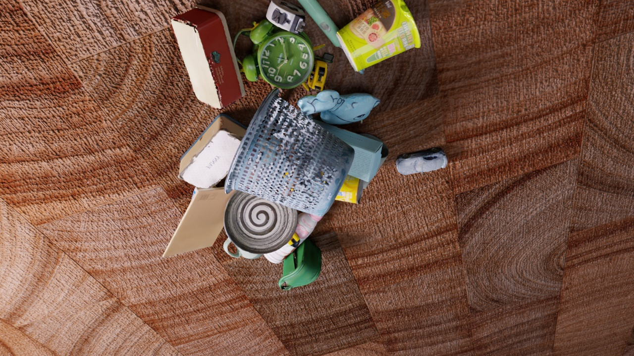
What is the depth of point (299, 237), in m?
1.147
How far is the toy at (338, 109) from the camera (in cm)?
93.9
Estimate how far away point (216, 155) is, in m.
0.951
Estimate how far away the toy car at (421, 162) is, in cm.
109.5
